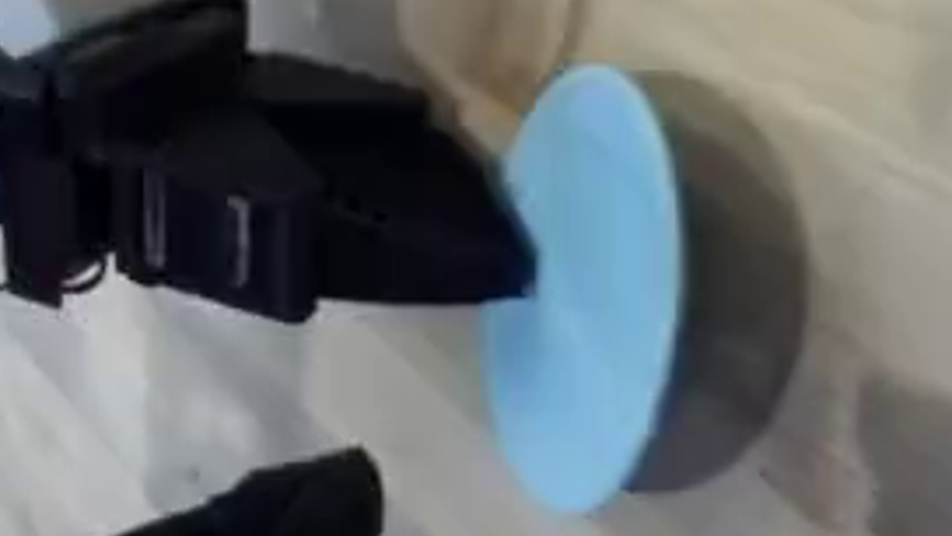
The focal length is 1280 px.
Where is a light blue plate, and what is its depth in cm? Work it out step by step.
Pixel: (582, 341)
Endpoints: (560, 508), (615, 70)
Size in the image = sqrt((615 - 560)**2 + (508 - 70)**2) = 441 px
Real size ~ 11.1 cm
Distance = focal length * real size / size in the image = 1280 * 11.1 / 441 = 32.2 cm
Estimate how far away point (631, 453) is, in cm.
29.8
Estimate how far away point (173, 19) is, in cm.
35.6
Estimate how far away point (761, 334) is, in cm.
32.4
